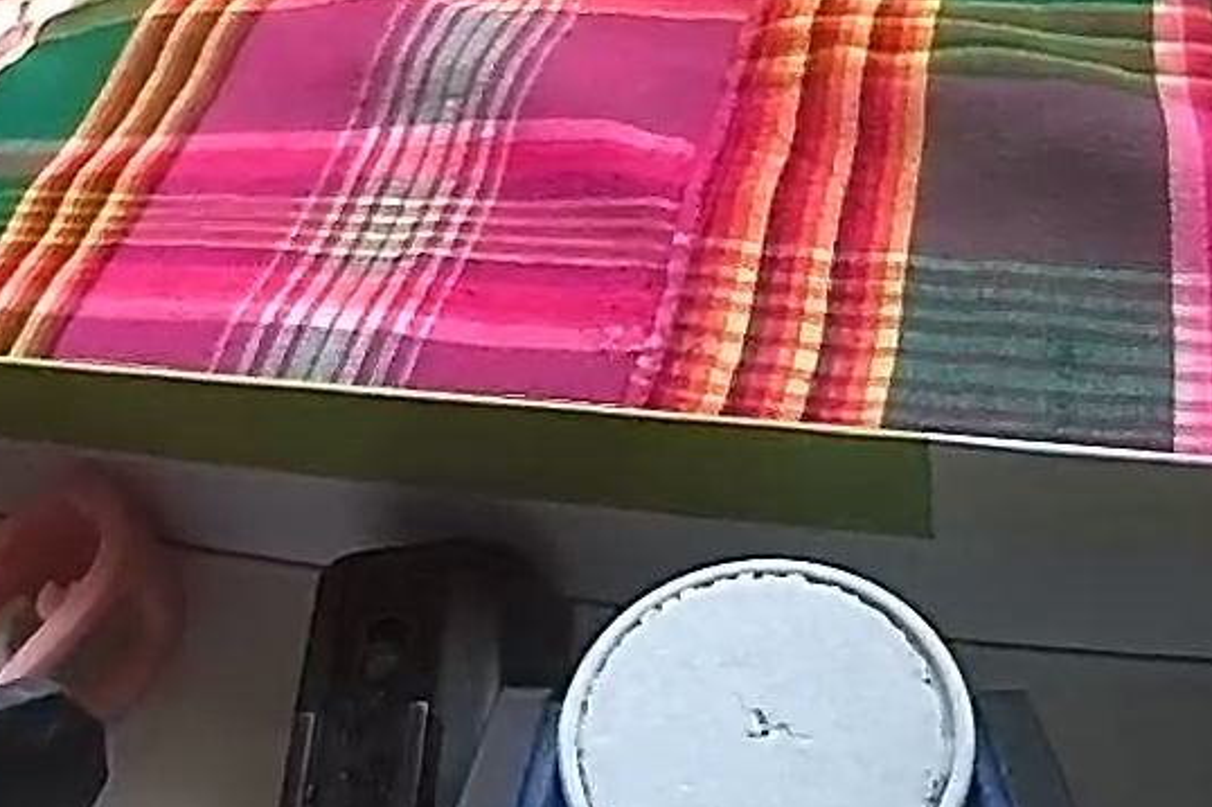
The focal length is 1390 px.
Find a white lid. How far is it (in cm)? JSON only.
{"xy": [764, 738], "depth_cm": 10.8}
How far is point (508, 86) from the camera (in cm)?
22.2
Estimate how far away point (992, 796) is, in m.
0.102
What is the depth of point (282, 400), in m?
0.139
